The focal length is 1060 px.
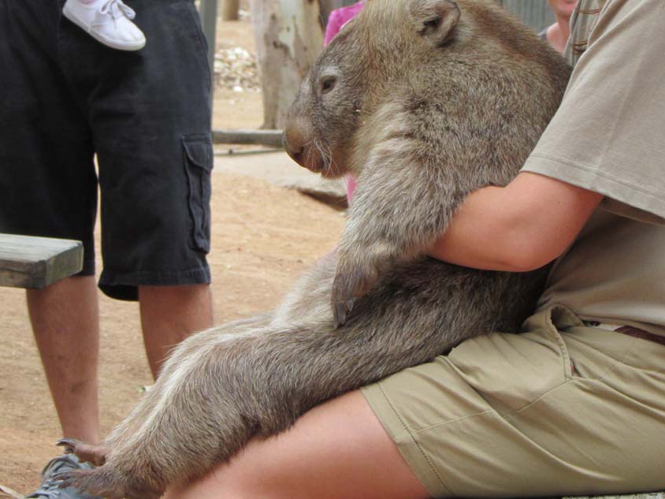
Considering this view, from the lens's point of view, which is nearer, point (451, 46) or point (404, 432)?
point (404, 432)

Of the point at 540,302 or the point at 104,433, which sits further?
the point at 104,433

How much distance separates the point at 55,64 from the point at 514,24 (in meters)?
1.60

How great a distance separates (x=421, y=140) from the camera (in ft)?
7.38

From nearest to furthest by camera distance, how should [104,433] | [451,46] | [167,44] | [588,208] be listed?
[588,208], [451,46], [167,44], [104,433]

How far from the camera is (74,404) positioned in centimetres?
358

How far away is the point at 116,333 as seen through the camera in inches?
220

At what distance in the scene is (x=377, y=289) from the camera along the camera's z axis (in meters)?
2.28

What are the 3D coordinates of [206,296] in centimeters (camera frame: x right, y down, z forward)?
(-41, 15, 340)

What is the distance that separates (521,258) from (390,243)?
285 mm

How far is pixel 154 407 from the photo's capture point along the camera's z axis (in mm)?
2351

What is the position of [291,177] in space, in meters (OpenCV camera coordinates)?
(-0.36, -0.64, 9.49)

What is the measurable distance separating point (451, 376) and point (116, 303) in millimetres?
4287

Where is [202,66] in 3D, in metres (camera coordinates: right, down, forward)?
(-0.41, -0.58, 3.36)

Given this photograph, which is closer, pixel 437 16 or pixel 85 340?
pixel 437 16

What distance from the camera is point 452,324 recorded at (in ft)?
7.26

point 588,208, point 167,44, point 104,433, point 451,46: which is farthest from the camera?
point 104,433

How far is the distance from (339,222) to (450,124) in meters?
6.30

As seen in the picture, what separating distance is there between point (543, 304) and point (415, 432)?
1.33 ft

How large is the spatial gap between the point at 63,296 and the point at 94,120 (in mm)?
652

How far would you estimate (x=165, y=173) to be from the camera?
10.6 ft

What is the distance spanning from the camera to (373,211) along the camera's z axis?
2.17m

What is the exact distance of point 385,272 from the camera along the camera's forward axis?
7.44 feet
